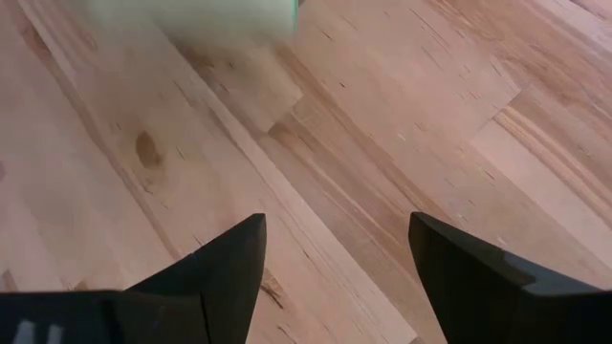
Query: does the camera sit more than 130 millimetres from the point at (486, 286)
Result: No.
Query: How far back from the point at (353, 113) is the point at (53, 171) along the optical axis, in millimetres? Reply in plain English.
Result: Depth-wise, the point at (53, 171) exceeds the point at (353, 113) by 66 millimetres.
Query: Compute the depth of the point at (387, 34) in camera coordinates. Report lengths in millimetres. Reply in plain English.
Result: The camera depth at the point at (387, 34) is 190 millimetres.
